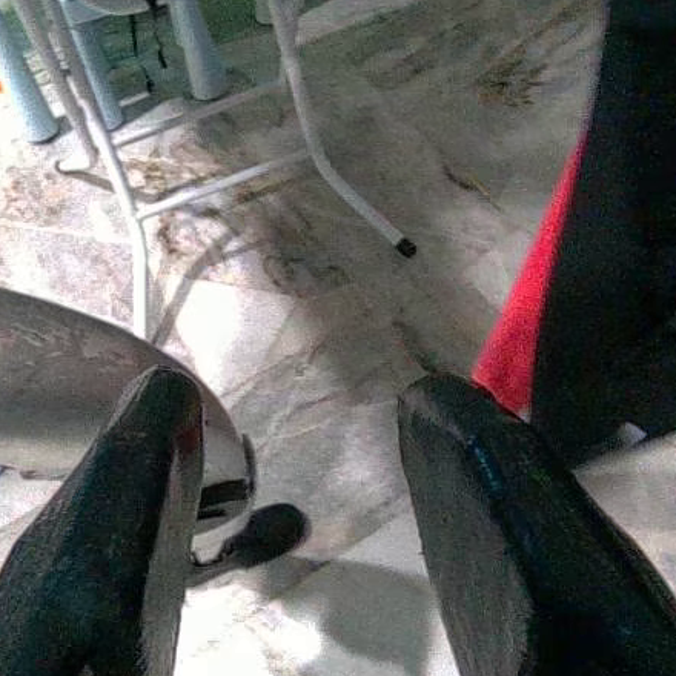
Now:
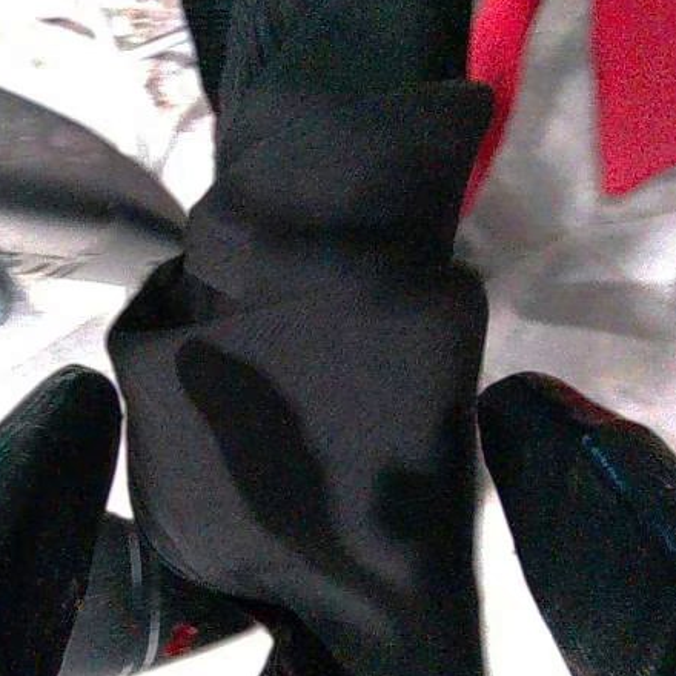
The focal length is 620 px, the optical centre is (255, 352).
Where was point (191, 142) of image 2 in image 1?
[208, 293]
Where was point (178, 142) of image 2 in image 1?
[192, 290]
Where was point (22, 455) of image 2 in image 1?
on the gripper
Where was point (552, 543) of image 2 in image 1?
on the gripper
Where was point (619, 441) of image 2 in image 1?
on the gripper
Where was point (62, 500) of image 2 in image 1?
on the gripper
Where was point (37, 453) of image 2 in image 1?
on the gripper
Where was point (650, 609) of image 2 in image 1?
on the gripper
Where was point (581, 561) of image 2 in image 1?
on the gripper
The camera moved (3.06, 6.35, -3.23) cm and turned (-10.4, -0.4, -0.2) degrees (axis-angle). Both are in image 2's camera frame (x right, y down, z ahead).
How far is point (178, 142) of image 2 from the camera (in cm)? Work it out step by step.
Same point in image 1: (192, 290)
Lens distortion: small
Corrected for the turn = (192, 290) rotated by (10.4, 0.4, 0.2) degrees = (195, 173)
Parallax in y = 173 - 142 = 31 px
Pixels from centre = 173 - 352 = -179 px
Depth = (focal length * move down - pixels from centre * move ahead) / parallax = (620 * 6.35 - (-179) * (-3.23)) / 31 = (3937 - 578.17) / 31 = 3358.83 / 31 = 108.3 cm
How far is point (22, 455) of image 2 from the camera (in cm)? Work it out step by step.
Same point in image 1: it moves with the camera, so can't triangulate
Depth ≈ 7.3 cm
